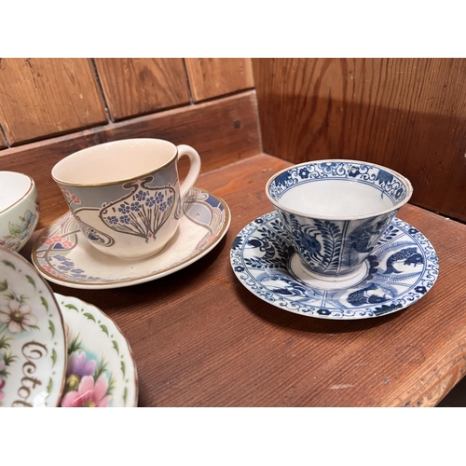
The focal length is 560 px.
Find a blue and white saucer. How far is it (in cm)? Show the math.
Location: (331, 299)
Opposite edges: (232, 266), (435, 279)
Size in pixels = √((435 − 232)² + (279 − 266)²) = 203 px
Physical size ≈ 12.8 cm
Depth = focal length × physical size ÷ size in pixels = 560 × 12.8 ÷ 203 = 35.3 cm
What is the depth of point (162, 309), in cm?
36.0
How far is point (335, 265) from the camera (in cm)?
34.6
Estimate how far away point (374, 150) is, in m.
0.45
